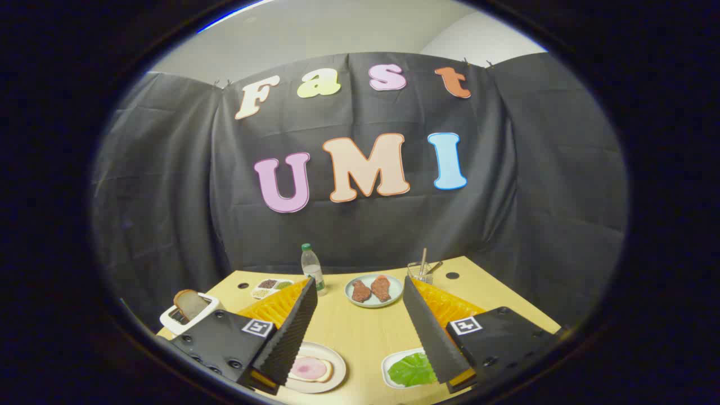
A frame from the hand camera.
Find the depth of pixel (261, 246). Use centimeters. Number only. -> 85.5
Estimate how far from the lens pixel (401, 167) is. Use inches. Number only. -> 31.8
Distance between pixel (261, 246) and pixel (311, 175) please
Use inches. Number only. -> 20.2
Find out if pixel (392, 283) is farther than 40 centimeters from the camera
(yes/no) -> Yes
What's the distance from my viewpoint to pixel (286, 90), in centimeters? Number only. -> 73.8
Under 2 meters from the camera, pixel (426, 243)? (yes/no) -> Yes
